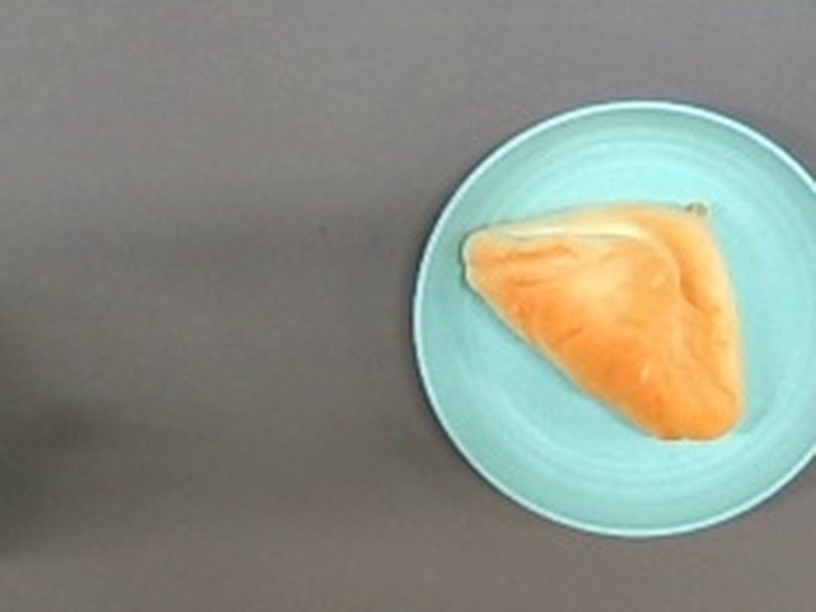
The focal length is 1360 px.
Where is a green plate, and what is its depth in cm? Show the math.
Pixel: (534, 435)
Edges: (639, 103), (639, 536)
Size in pixels = 536 - 103 = 433 px
Actual size: about 19.9 cm
Depth = focal length * actual size / size in pixels = 1360 * 19.9 / 433 = 62.5 cm
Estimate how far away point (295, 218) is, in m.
0.619
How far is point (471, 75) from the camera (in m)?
0.600
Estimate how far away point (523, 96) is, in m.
0.602
